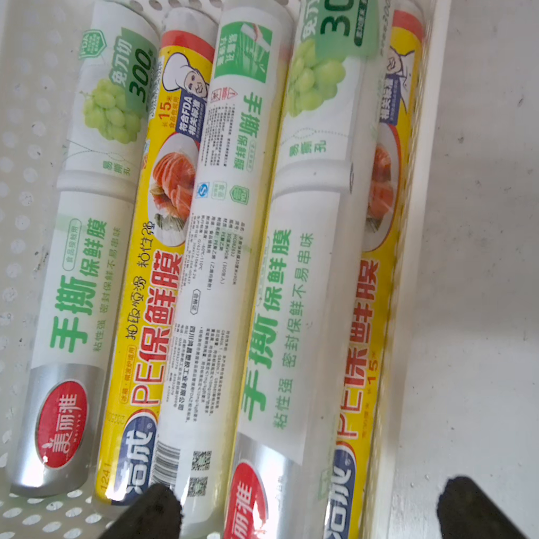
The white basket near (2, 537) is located 0.212 meters from the end effector's fingertips.
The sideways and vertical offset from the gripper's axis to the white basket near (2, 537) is 0.169 meters to the left and 0.113 meters down.
